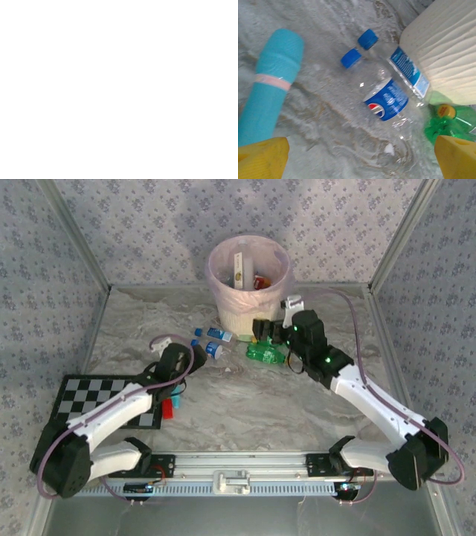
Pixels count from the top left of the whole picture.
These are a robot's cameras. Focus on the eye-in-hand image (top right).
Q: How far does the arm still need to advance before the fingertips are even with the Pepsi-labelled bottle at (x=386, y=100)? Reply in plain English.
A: Moving straight along its axis, the tool tip reaches the level of the Pepsi-labelled bottle at (x=386, y=100) after 108 mm.
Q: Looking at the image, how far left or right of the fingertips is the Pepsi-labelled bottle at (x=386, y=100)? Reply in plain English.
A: Centering the tool tip on the Pepsi-labelled bottle at (x=386, y=100) calls for a sideways translation of 36 mm to the right.
